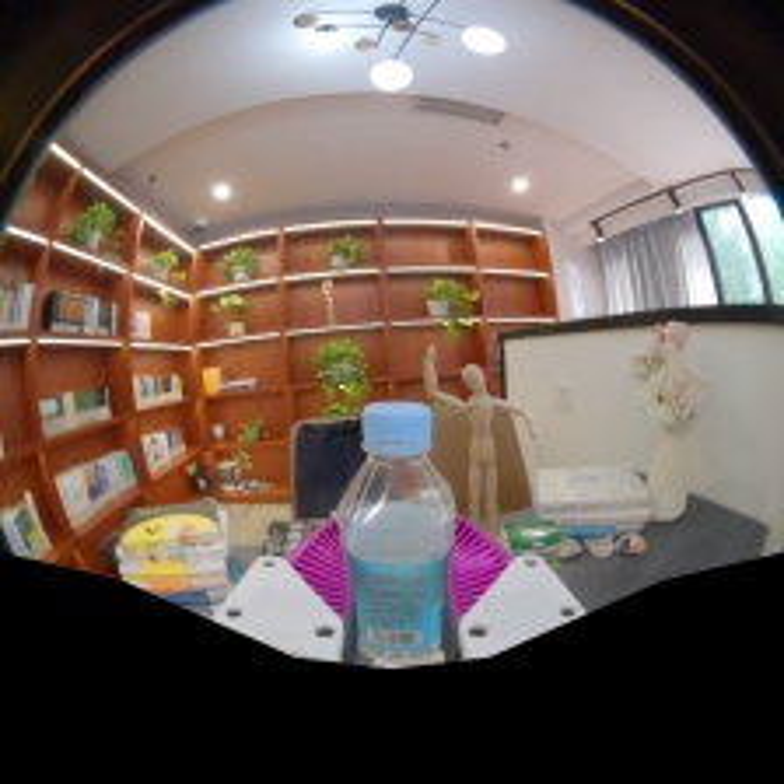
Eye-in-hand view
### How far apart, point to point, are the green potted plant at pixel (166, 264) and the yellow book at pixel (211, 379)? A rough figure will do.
106 cm

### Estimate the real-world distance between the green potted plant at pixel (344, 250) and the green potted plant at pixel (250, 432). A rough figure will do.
165 cm

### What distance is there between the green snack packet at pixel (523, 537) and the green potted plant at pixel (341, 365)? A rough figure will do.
201 cm

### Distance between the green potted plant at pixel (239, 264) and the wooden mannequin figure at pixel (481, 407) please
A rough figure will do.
238 cm

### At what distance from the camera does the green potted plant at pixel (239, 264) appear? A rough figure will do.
208 cm

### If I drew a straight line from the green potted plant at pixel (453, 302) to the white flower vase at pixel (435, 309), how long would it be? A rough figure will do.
15 cm

